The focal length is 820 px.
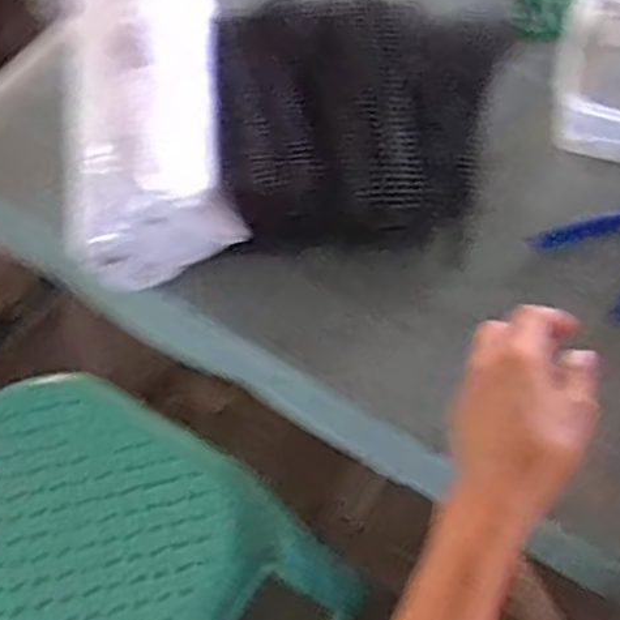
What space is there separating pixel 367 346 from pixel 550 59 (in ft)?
1.017

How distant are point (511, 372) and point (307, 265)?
225 mm

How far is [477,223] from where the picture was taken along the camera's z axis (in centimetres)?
61.2

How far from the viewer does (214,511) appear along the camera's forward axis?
79.6cm

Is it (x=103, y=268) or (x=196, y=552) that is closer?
(x=103, y=268)

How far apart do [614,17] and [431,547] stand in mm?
561

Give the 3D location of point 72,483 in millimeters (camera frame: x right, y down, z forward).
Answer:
(-227, 167, 810)

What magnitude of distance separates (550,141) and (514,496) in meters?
0.369

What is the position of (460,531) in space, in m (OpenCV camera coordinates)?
(0.069, 0.101, 0.371)

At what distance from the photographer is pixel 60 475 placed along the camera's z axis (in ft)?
2.663

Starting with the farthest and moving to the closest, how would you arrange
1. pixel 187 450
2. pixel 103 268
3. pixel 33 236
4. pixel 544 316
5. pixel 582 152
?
1. pixel 187 450
2. pixel 33 236
3. pixel 582 152
4. pixel 103 268
5. pixel 544 316

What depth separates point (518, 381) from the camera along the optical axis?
40.8 cm

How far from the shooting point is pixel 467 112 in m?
0.641

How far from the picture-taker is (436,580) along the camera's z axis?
36.1 centimetres

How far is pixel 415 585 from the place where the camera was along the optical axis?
14.16 inches

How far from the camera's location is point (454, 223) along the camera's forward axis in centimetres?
61.0

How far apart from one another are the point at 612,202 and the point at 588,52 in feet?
0.523

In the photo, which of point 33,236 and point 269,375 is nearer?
point 269,375

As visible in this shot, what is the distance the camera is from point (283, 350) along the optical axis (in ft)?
1.931

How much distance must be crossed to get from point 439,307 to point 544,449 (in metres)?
0.222

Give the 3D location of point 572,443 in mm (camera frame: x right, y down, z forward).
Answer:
(128, 65, 392)

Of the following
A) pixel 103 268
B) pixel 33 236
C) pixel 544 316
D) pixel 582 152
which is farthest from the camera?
pixel 33 236

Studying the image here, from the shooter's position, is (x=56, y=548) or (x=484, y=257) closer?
(x=484, y=257)
